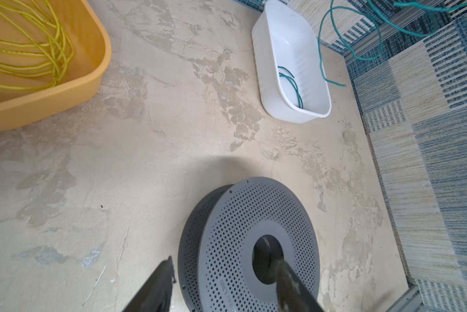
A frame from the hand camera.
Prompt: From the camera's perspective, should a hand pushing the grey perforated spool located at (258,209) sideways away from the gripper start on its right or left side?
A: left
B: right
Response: A: left

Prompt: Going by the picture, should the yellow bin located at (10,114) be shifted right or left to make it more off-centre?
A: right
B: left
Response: B: left

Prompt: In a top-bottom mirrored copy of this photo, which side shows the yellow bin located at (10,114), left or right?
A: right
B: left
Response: B: left

